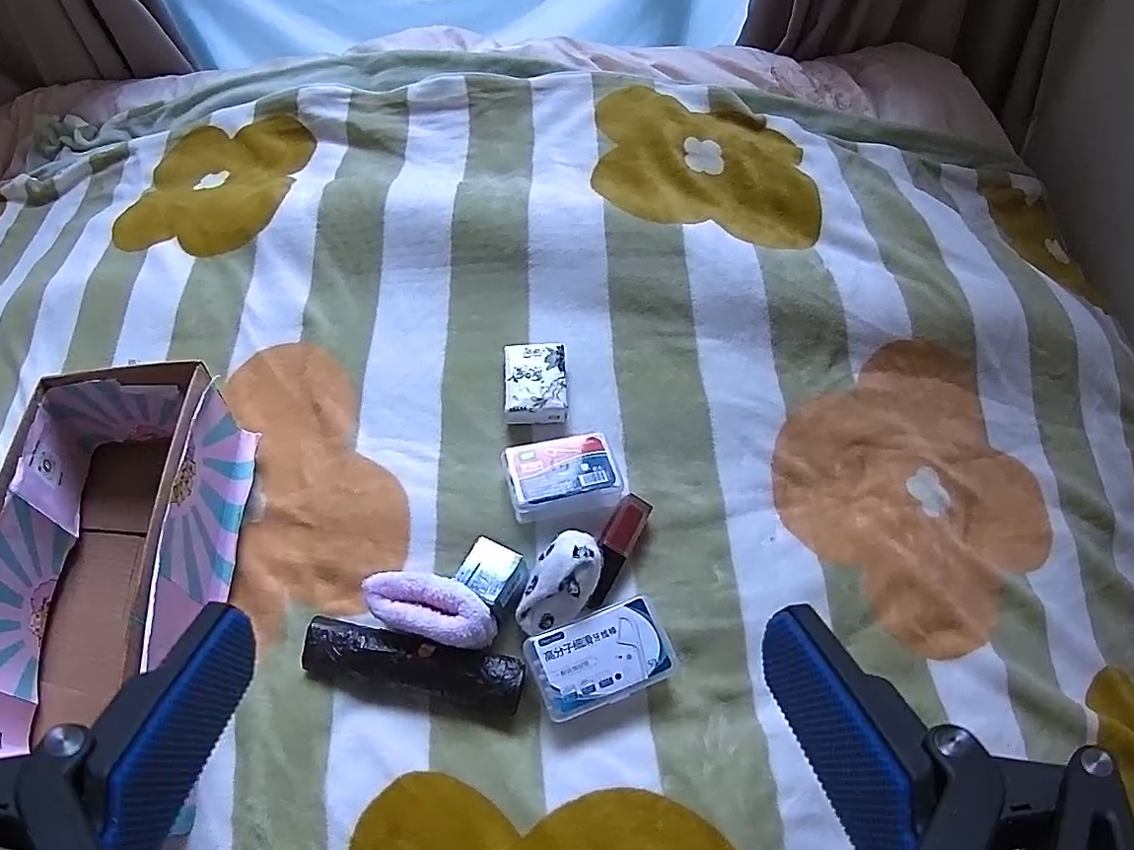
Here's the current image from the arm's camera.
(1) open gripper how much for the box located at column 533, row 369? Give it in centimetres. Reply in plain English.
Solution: 4.9 centimetres, roughly.
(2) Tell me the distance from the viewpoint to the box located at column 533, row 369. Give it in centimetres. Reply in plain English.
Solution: It's roughly 46.9 centimetres from the lens.
